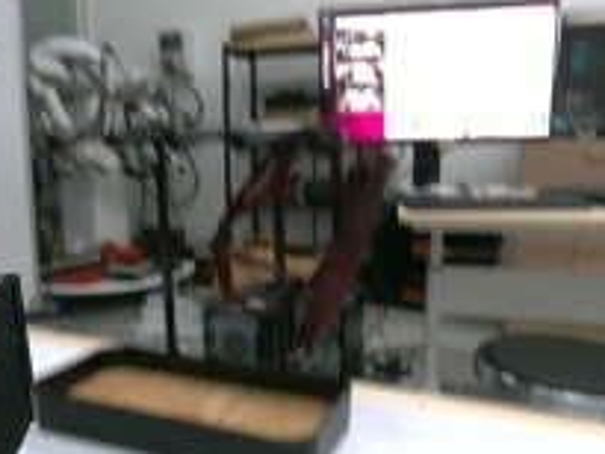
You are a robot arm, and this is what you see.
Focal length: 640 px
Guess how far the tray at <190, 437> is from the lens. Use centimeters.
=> The camera is 35.4 cm from the tray at <190, 437>.
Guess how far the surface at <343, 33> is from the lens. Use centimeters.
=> The camera is 177.6 cm from the surface at <343, 33>.
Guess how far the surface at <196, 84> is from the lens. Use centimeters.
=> The camera is 347.6 cm from the surface at <196, 84>.
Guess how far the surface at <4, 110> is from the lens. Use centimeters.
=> The camera is 234.6 cm from the surface at <4, 110>.
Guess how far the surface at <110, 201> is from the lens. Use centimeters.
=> The camera is 319.1 cm from the surface at <110, 201>.
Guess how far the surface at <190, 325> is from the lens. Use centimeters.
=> The camera is 265.2 cm from the surface at <190, 325>.
